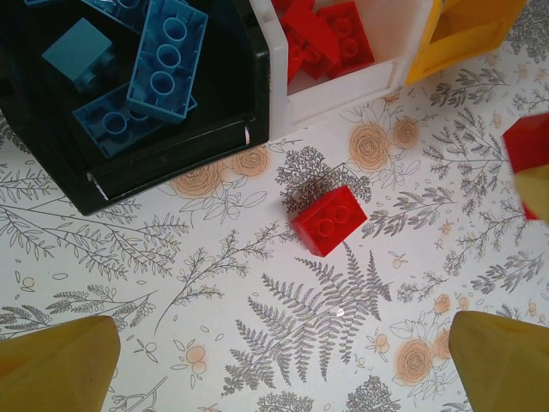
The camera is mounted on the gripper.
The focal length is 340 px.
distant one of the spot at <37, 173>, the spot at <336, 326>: the spot at <336, 326>
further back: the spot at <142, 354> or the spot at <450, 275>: the spot at <450, 275>
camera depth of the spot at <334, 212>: 10 inches
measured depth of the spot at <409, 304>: 12 inches
